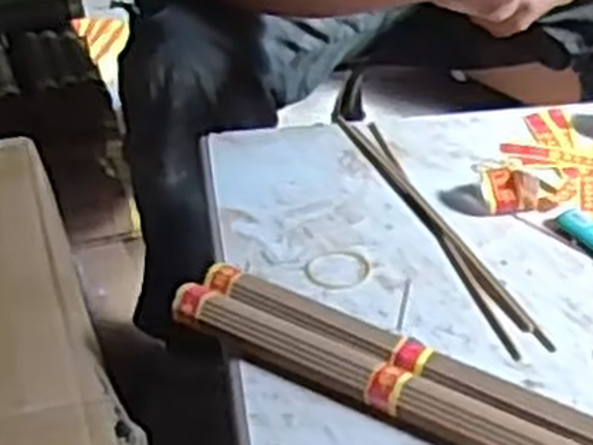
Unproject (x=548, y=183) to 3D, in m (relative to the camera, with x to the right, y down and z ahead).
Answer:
(0.199, -0.031, 0.808)

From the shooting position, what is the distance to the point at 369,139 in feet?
2.85

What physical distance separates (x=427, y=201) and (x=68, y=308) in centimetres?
27.5

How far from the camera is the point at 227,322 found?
2.180 feet

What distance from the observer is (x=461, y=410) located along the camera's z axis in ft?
1.92

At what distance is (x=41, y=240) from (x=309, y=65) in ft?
1.40

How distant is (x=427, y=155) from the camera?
856 mm

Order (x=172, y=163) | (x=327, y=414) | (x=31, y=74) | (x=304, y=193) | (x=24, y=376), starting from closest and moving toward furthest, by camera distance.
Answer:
(x=327, y=414), (x=24, y=376), (x=304, y=193), (x=172, y=163), (x=31, y=74)

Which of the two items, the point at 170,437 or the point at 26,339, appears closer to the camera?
the point at 26,339

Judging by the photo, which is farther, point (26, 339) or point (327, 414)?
point (26, 339)

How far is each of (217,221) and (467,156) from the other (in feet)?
0.71

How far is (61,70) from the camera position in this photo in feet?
4.40

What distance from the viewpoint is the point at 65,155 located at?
1.38 metres

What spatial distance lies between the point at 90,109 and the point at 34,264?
612 mm

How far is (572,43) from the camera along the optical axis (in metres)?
1.14

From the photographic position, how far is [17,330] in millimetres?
720

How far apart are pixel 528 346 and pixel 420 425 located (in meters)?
0.11

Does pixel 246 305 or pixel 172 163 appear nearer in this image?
pixel 246 305

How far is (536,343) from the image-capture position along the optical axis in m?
0.65

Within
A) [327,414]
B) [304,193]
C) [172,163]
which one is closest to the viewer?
[327,414]

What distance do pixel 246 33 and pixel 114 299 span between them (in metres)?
0.47

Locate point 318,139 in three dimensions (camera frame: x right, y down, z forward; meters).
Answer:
(0.019, -0.070, 0.874)

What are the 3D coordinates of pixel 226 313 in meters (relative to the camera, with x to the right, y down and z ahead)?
(-0.044, 0.057, 0.666)
